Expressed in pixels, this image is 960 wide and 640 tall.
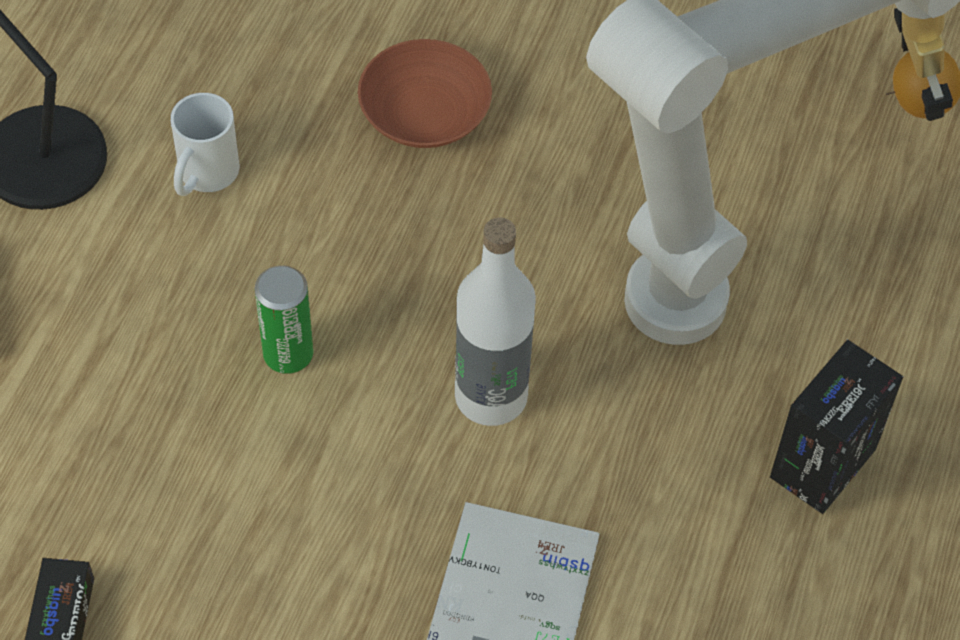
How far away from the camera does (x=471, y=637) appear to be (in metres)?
2.06

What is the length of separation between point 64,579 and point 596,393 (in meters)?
0.58

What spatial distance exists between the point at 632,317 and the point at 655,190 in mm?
269

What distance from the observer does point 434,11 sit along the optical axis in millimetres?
2487

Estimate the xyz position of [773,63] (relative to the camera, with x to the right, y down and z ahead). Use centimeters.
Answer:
(34.0, -29.7, 245.7)

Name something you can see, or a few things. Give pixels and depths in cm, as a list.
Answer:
- mug [204, 144]: 226.9 cm
- bottle [494, 332]: 203.9 cm

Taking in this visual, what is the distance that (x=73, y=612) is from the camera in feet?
6.66

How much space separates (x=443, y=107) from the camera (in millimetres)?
2408

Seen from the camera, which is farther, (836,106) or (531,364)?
(836,106)

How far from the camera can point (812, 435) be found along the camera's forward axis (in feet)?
6.74

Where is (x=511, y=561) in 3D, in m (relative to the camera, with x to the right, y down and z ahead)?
(0.031, 0.239, 2.102)

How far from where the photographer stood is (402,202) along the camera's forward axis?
234.2 cm

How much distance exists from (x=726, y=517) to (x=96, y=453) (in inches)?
25.35

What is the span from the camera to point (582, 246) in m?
2.32

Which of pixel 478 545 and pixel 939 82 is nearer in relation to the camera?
pixel 478 545

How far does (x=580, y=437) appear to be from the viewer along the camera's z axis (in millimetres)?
2190

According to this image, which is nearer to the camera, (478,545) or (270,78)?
(478,545)

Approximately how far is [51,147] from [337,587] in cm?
61.8
